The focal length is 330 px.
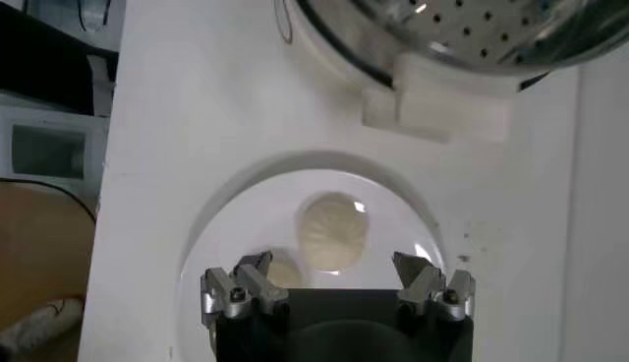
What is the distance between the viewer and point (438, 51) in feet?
0.629

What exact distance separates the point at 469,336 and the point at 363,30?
18.9 centimetres

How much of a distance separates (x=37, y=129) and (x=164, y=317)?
809mm

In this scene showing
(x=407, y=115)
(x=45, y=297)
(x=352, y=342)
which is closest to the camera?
(x=352, y=342)

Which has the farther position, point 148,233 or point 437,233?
point 437,233

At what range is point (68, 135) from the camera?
86.6 cm

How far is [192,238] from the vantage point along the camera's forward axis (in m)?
0.375

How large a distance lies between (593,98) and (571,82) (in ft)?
0.117

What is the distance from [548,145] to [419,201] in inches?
8.17

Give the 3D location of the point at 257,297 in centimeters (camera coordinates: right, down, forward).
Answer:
(-2.9, 5.4, 15.5)

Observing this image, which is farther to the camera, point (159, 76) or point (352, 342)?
point (159, 76)

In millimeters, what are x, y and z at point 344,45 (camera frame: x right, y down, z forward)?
(20, -108, 252)

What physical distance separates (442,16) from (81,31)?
1.042 meters

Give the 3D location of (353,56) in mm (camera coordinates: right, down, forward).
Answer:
(28, -101, 256)

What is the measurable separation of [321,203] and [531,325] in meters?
0.335

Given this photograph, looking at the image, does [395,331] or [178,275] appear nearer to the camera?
[395,331]

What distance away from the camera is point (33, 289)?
979 mm

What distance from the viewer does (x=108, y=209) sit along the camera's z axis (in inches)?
14.36

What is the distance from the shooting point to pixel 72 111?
83.9 centimetres

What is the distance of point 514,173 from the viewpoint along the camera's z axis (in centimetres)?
43.5

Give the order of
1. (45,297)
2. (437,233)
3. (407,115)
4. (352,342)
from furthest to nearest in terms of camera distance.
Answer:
(45,297), (437,233), (407,115), (352,342)

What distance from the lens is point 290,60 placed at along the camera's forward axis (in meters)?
0.399

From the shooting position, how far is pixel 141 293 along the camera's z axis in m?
0.364
